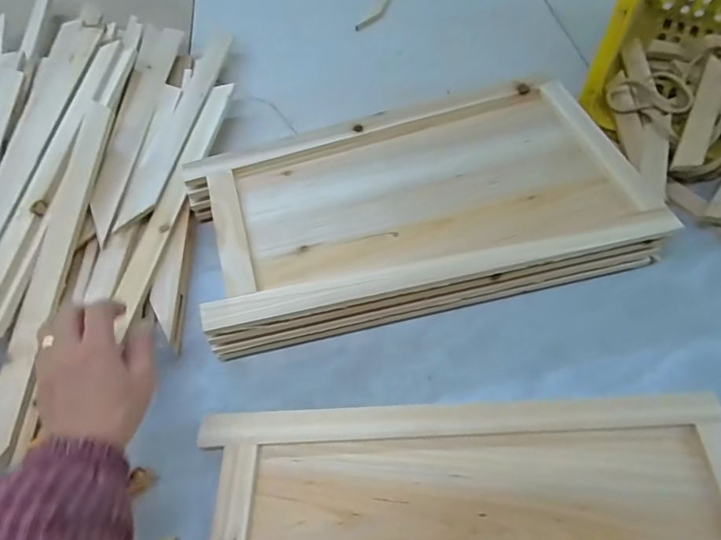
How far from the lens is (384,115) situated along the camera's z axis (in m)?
0.531

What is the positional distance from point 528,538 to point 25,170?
60.3cm

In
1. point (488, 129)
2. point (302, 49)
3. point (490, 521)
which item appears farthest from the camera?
point (302, 49)

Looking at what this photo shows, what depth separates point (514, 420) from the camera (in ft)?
1.332

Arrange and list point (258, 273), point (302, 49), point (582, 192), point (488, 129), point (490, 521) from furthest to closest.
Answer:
point (302, 49) → point (488, 129) → point (582, 192) → point (258, 273) → point (490, 521)

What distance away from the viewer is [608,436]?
396 mm

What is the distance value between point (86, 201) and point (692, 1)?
87.1 cm

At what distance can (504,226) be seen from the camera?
1.477ft

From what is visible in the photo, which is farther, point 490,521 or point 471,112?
point 471,112

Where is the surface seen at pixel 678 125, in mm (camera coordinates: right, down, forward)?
(394, -179, 561)

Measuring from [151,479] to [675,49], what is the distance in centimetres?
79.7

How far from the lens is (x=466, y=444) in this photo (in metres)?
0.390

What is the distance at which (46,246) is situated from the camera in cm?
44.9

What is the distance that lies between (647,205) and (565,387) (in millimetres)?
198

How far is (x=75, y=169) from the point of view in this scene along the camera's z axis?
48.8cm

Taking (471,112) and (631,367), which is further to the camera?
(471,112)

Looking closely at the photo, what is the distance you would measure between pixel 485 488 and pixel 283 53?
0.684m

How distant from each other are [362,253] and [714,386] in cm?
35.8

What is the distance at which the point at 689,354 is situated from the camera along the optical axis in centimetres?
45.2

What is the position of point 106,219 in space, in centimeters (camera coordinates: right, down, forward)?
(-27.1, -5.4, 48.3)

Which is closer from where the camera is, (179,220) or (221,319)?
(221,319)

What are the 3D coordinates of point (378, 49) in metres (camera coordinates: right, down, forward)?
(0.030, -0.356, 0.731)

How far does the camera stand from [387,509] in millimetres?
365
